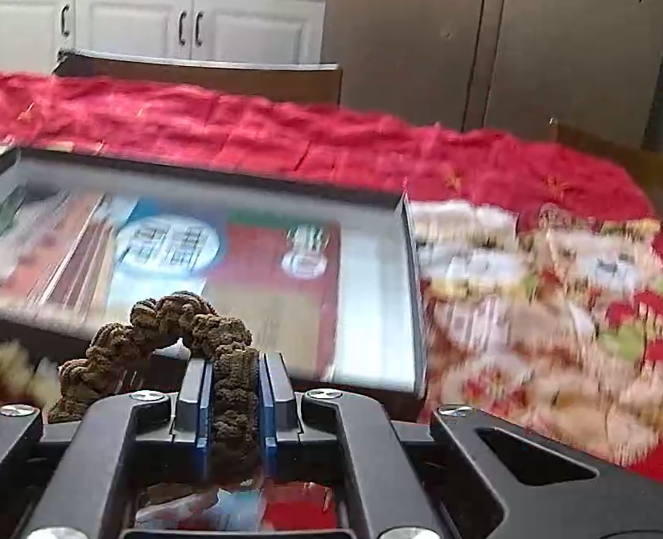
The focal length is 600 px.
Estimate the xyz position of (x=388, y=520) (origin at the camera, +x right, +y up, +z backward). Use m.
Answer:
(0.007, -0.028, -0.064)

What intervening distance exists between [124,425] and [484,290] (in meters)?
0.358

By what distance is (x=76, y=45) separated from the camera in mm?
1884

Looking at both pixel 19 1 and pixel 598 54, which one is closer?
pixel 598 54

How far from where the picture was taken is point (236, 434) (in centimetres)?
11.9

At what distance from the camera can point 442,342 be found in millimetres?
362

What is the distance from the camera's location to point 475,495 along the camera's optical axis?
7.3 cm

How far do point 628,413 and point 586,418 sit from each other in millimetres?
32

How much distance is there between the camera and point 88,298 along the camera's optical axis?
340 mm

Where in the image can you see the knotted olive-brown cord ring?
[191, 334]

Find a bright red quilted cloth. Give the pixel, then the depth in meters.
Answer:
[160,118], 0.620 meters

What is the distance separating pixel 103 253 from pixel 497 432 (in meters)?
0.349

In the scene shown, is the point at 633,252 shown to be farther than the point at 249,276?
Yes

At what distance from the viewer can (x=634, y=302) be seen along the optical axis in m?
0.425

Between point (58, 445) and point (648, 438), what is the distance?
326 millimetres

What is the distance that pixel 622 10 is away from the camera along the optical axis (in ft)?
4.300

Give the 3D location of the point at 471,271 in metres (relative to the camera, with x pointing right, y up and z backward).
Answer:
(0.104, -0.002, -0.436)

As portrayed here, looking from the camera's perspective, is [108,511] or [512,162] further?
[512,162]

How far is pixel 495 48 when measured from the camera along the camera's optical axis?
1.410 m
